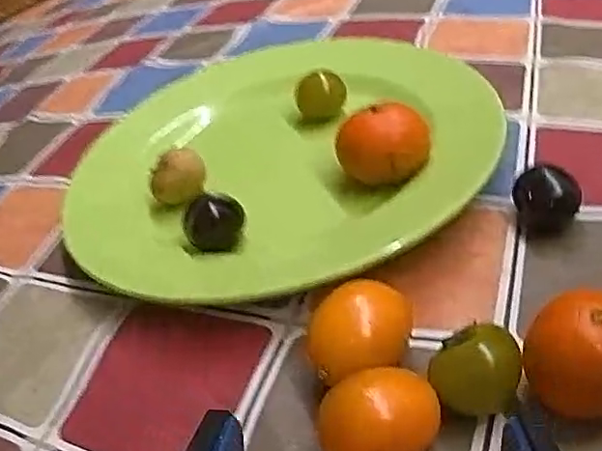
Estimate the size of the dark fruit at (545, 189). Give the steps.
Actual size ≈ 2.7 cm
Edge pixels: (539, 165), (557, 232)
Size in pixels = √((557 - 539)² + (232 - 165)²) = 69 px
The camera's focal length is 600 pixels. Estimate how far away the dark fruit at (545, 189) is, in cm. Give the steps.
Depth = focal length × actual size / size in pixels = 600 × 2.7 / 69 = 23.5 cm
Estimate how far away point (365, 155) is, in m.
0.241
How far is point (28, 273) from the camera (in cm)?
26.3
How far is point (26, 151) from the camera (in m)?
0.365
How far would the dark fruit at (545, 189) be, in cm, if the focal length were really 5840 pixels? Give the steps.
Depth = focal length × actual size / size in pixels = 5840 × 2.7 / 69 = 228.5 cm
